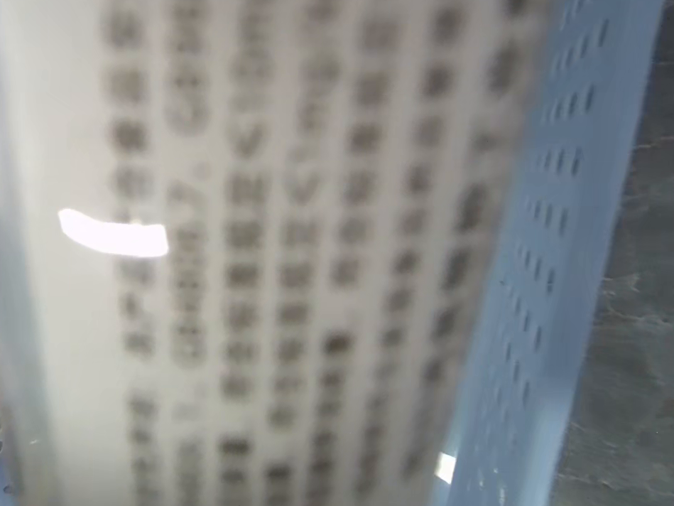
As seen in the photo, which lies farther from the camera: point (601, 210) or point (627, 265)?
point (627, 265)

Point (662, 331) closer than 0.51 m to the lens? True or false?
true

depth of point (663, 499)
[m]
0.215 m

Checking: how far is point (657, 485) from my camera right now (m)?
0.214 m

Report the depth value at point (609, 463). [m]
0.216 m

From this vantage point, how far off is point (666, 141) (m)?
0.197 m

